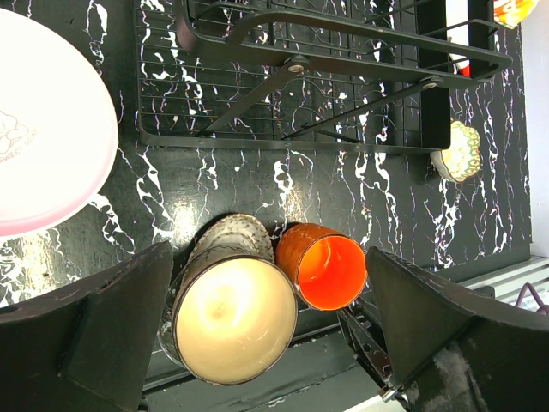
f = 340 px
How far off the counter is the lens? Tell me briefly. The camera is at 38.9cm.
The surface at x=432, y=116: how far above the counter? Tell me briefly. Its height is 4.9cm.
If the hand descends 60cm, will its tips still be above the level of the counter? No
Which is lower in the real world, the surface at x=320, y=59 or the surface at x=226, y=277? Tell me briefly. The surface at x=226, y=277 is lower.
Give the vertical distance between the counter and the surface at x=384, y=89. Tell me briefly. Its height is 0.0cm.
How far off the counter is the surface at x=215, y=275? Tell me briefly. It's 3.1cm up.
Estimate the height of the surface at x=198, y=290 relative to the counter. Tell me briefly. It's 3.2cm up.
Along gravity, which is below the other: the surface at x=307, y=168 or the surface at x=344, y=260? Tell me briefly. It's the surface at x=307, y=168.
